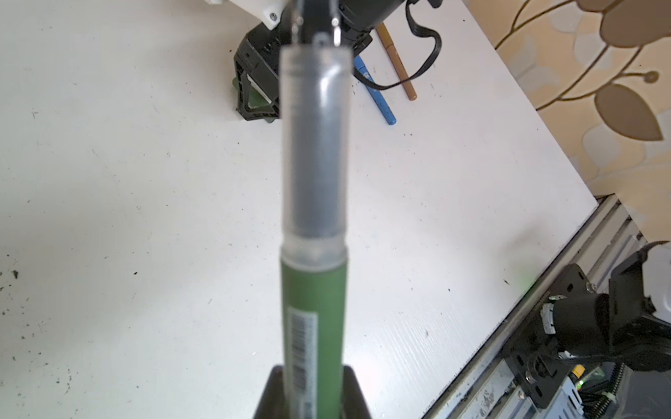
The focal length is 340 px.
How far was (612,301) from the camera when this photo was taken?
371mm

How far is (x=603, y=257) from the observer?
21.76 inches

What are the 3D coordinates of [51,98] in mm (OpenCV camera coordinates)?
(-247, -91, 276)

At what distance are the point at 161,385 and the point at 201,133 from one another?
0.682ft

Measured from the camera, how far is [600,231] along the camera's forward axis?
0.576 m

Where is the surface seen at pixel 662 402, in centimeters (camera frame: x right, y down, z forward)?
(43.1, 23.9, 49.8)

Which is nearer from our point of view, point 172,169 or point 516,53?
point 172,169

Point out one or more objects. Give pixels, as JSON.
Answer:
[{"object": "green pen", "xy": [314, 289]}]

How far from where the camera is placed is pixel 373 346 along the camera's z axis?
0.343 metres

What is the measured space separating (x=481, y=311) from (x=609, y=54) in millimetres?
460

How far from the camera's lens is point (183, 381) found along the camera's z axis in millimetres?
263

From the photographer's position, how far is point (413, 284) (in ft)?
1.263

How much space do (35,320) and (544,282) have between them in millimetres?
549

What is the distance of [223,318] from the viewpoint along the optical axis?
0.947ft

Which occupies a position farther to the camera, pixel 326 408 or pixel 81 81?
pixel 81 81

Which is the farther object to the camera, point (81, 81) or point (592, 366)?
point (592, 366)

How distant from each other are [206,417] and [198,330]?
2.37 inches

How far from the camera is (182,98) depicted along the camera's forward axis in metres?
0.330
